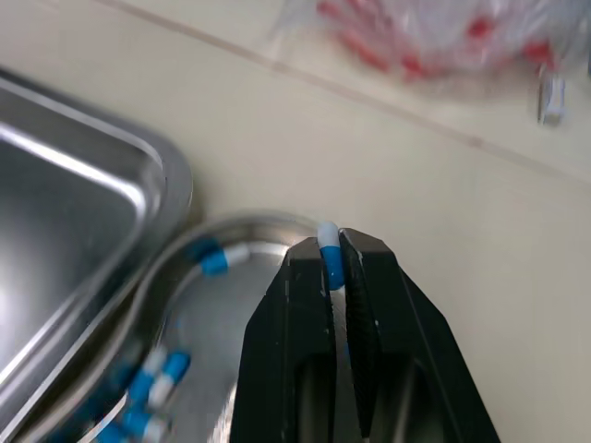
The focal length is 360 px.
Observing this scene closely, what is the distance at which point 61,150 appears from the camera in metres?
0.202

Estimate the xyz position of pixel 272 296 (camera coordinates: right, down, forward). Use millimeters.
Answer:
(-5, 15, 72)

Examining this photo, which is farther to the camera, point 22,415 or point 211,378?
point 211,378

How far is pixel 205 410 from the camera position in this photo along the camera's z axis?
140mm

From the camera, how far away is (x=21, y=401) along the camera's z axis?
11.9cm

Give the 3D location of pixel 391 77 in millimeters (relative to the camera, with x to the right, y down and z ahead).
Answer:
(71, -109, 272)

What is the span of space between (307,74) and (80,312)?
216 millimetres

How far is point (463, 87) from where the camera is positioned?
27.3 centimetres

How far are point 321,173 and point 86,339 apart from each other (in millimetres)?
143

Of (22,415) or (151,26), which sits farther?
(151,26)

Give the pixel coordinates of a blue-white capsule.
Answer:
(330,254)

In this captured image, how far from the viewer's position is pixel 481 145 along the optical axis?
0.242 meters

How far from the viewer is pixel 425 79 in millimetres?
261

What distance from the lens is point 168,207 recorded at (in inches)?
6.53

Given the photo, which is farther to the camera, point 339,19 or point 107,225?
point 339,19

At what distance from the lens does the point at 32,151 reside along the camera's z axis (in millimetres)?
205

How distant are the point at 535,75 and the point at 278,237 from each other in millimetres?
249

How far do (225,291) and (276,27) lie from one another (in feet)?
0.786
